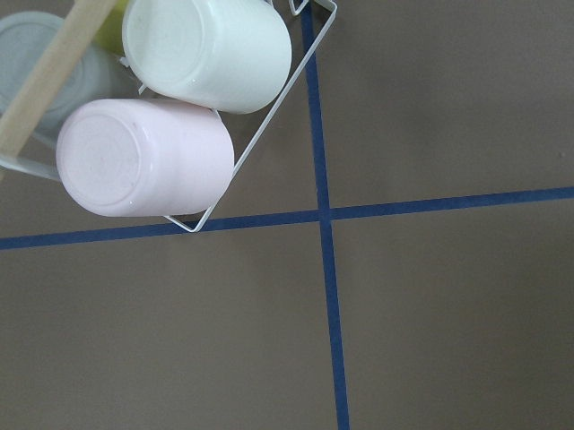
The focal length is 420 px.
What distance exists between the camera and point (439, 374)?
1.158 ft

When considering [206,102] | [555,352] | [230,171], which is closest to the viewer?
[206,102]

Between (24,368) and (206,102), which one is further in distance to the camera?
(24,368)

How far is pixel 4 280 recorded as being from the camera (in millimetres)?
363

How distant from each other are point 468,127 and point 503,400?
234 millimetres

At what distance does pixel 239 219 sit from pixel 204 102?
141 millimetres

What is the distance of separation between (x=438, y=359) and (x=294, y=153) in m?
0.214

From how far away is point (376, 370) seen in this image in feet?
1.162

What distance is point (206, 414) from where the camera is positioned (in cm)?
35.7

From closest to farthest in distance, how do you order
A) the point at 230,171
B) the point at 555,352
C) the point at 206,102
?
1. the point at 206,102
2. the point at 230,171
3. the point at 555,352

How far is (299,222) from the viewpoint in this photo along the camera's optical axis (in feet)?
1.177

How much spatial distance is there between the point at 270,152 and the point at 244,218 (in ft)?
0.200

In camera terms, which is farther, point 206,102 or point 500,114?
point 500,114

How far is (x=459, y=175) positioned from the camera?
357 mm

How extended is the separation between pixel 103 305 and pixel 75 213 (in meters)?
0.084

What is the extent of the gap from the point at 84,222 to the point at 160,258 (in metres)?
0.073

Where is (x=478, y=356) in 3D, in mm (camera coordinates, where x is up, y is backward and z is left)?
(-117, -352, -162)

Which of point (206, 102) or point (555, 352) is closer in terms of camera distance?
point (206, 102)

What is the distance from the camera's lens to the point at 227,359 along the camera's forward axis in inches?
14.06

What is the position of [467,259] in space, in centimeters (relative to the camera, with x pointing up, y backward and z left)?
(-3.6, -35.5, -15.3)

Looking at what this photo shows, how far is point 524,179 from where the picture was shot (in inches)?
14.00

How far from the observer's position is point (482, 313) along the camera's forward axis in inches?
13.91

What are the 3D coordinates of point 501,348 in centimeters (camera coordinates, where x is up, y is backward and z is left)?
(-11.1, -35.2, -18.1)
